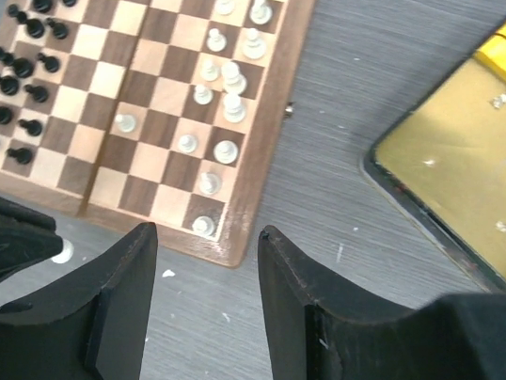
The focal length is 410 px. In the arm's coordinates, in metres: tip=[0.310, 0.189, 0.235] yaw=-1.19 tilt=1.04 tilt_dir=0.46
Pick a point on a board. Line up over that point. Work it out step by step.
Board: at (116, 177)
Spot straight below the gripper: (240, 242)
Gap right in the image ≈ -0.108 m
Gap up in the image ≈ 0.057 m
Image right, in the arm's axes = (cos(yaw), sin(yaw)) = (cos(-1.19), sin(-1.19)) = (0.372, -0.928)
Image up, in the arm's axes = (-sin(yaw), cos(yaw)) = (0.928, 0.372)
Move = gap right × image right + gap up × image up = -0.108 × (0.372, -0.928) + 0.057 × (0.928, 0.372) = (0.013, 0.121) m
New position = tip + move = (0.310, 0.189) + (0.013, 0.121) = (0.323, 0.310) m
Length of the move = √(0.013² + 0.121²) = 0.122 m
Lined up already (within 0.02 m)? 0.122 ≥ 0.02, so no
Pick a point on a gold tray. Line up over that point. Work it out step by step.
Gold tray: at (492, 160)
Spot straight below the gripper: (240, 242)
Gap right in the image ≈ 0.212 m
Gap up in the image ≈ 0.067 m
Image right, in the arm's axes = (cos(yaw), sin(yaw)) = (cos(-1.19), sin(-1.19)) = (0.372, -0.928)
Image up, in the arm's axes = (-sin(yaw), cos(yaw)) = (0.928, 0.372)
Move = gap right × image right + gap up × image up = 0.212 × (0.372, -0.928) + 0.067 × (0.928, 0.372) = (0.141, -0.172) m
New position = tip + move = (0.310, 0.189) + (0.141, -0.172) = (0.451, 0.017) m
Length of the move = √(0.141² + (-0.172)²) = 0.222 m
Lined up already (within 0.02 m)? 0.222 ≥ 0.02, so no
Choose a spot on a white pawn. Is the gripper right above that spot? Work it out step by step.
White pawn: at (254, 48)
Spot straight below the gripper: (240, 242)
Gap right in the image ≈ 0.015 m
Gap up in the image ≈ 0.165 m
Image right, in the arm's axes = (cos(yaw), sin(yaw)) = (cos(-1.19), sin(-1.19)) = (0.372, -0.928)
Image up, in the arm's axes = (-sin(yaw), cos(yaw)) = (0.928, 0.372)
Move = gap right × image right + gap up × image up = 0.015 × (0.372, -0.928) + 0.165 × (0.928, 0.372) = (0.159, 0.047) m
New position = tip + move = (0.310, 0.189) + (0.159, 0.047) = (0.469, 0.236) m
Length of the move = √(0.159² + 0.047²) = 0.166 m
Lined up (within 0.02 m)? 0.166 ≥ 0.02, so no
